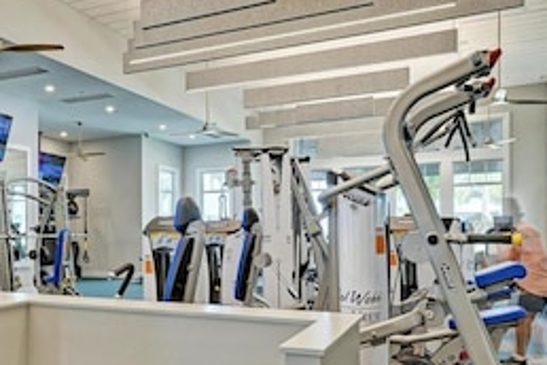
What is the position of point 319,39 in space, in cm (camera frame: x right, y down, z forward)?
(45, -158, 658)

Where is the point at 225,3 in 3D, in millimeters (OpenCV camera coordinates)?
(-479, -1605, 5213)

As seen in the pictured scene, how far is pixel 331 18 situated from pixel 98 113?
637cm

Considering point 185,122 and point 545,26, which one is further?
point 185,122

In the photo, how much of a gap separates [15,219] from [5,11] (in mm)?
5895

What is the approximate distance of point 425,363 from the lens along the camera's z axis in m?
5.04

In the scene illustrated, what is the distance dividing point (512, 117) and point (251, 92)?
20.4 ft

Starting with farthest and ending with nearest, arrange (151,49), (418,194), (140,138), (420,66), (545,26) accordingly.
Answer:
(140,138) > (420,66) > (545,26) > (151,49) > (418,194)

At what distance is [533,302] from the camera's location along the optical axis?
5.05m

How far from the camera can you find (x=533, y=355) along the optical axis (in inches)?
233

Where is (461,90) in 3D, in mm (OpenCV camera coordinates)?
(842, -417, 2798)

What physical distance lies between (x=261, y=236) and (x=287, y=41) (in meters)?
2.79

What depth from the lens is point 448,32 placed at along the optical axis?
24.2 feet

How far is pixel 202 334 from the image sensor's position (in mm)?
2346

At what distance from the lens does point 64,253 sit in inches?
269

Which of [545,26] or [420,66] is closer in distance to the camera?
[545,26]

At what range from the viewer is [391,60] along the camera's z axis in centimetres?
753

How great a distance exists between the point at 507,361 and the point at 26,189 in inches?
321

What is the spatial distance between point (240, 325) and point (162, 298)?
334cm

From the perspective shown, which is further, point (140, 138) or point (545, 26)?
point (140, 138)

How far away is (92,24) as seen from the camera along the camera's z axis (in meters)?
8.19

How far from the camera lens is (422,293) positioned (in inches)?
158

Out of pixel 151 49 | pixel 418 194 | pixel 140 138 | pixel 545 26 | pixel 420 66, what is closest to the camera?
pixel 418 194
